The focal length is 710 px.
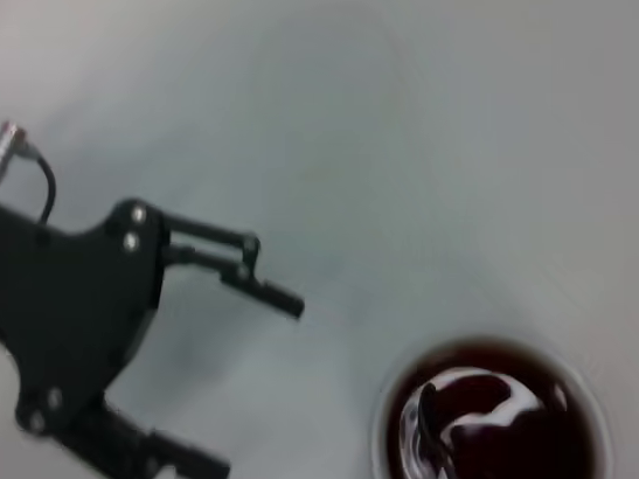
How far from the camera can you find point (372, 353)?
34.2cm

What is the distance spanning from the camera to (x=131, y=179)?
394mm

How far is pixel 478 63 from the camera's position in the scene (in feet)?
1.224

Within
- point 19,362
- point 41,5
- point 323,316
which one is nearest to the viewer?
point 19,362

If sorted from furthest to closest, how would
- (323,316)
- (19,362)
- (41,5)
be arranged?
(41,5)
(323,316)
(19,362)

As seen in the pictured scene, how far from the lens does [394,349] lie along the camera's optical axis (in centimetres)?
34.0

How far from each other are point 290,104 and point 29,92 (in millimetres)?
161

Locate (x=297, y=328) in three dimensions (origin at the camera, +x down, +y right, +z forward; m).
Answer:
(0.044, -0.011, 0.352)

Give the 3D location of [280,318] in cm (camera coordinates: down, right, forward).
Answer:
(4.0, -1.9, 35.5)

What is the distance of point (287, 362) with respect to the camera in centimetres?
34.8

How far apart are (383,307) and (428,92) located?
0.117 m

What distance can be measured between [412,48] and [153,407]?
231 mm

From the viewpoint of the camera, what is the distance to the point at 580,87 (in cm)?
35.9

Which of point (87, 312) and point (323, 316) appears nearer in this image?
point (87, 312)

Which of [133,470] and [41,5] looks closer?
[133,470]

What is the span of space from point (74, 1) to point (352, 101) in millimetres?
192

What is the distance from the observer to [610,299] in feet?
1.076

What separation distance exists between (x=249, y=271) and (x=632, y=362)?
18.0 centimetres

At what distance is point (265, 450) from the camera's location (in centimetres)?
33.8

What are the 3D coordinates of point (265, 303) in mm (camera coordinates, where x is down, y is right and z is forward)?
(24, -20, 262)

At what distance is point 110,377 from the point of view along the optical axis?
0.251 meters

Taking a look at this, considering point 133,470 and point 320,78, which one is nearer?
point 133,470

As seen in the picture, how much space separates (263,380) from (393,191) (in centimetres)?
11.5
